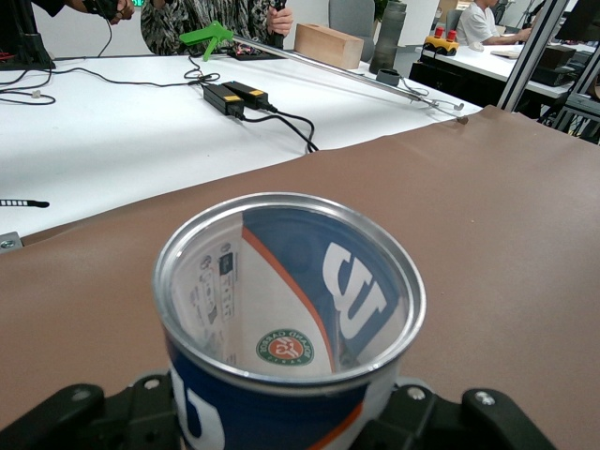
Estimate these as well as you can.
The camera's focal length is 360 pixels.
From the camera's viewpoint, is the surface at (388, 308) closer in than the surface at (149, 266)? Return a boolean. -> True
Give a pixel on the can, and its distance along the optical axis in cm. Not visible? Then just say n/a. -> (291, 310), 16.7 cm
